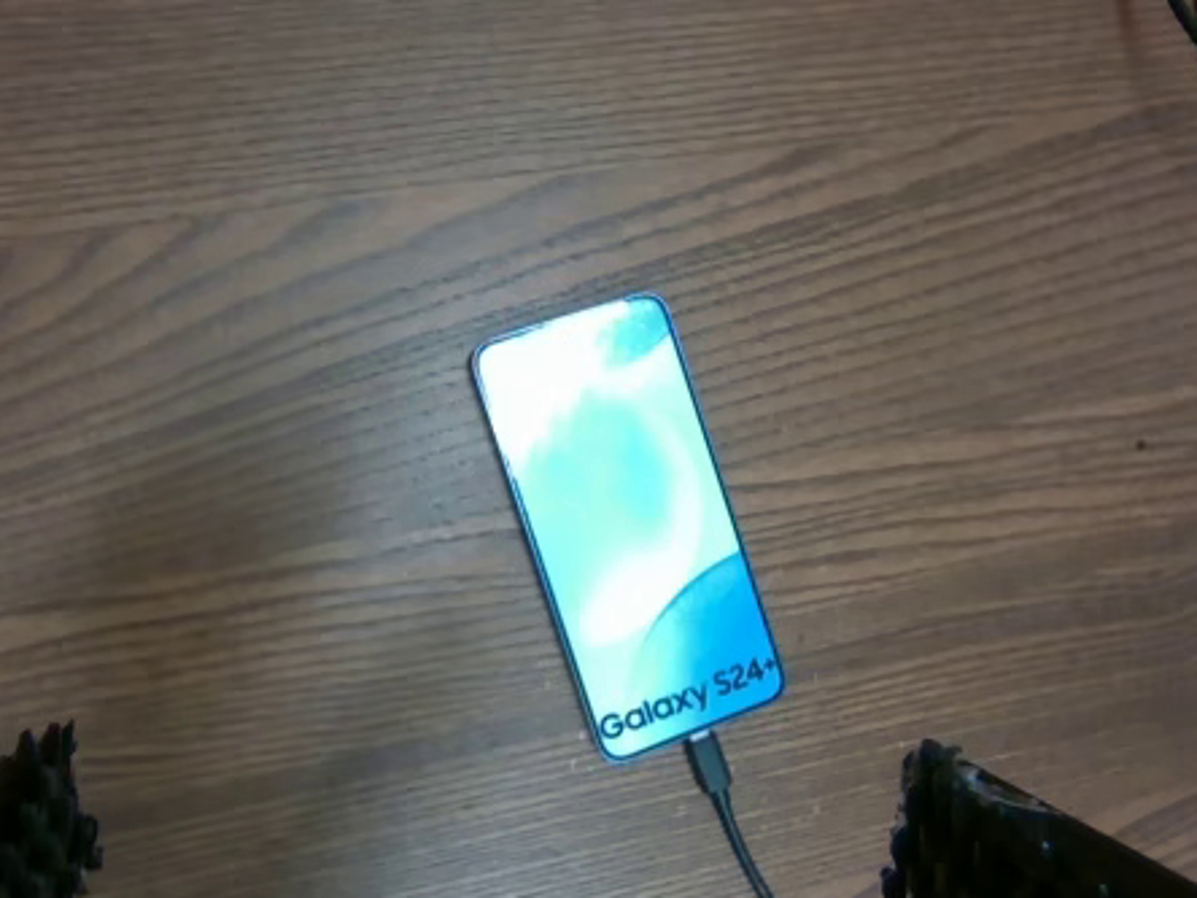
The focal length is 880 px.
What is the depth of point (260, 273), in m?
0.306
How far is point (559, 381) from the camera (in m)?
0.314
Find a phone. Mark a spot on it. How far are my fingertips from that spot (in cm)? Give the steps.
Where the fingertips would meet: at (486, 797), depth ≈ 9.5 cm
Phone: at (580, 376), depth ≈ 31.5 cm
Forward = object depth - fingertip depth = 31.5 - 9.5 = 22.0 cm
Right of the fingertips ≈ 3.2 cm
Down from the fingertips ≈ -7.4 cm
Straight-line distance = √(forward² + right² + down²) = √(22.0² + 3.2² + (-7.4)²) = 23.4 cm
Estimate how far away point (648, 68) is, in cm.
33.2
